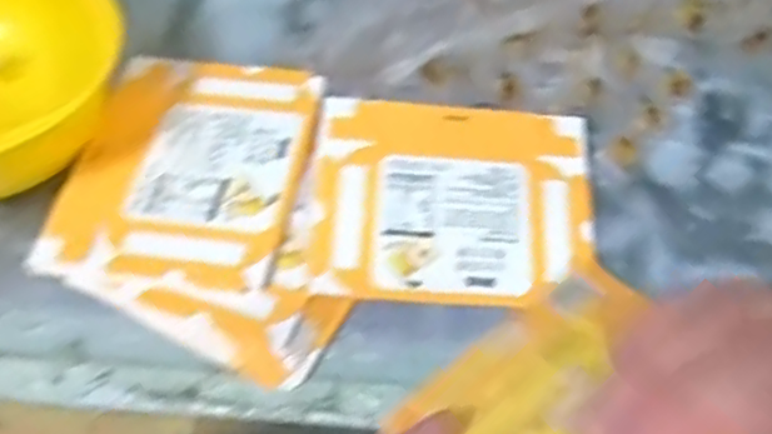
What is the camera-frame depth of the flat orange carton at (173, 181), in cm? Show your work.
Edges: (28, 265), (321, 81)
Physical size across the line of sight ~ 21.7 cm
Size in pixels = sqrt((321 - 28)**2 + (265 - 81)**2) = 346 px
Focal length ~ 780 px
Depth = focal length * physical size / size in pixels = 780 * 21.7 / 346 = 48.9 cm
